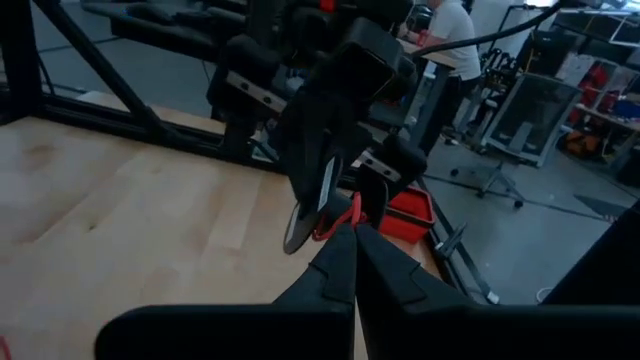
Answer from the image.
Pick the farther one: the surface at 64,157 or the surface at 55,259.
the surface at 64,157
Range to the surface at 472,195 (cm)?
about 276.7 centimeters
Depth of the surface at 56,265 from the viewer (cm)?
about 33.1 centimeters
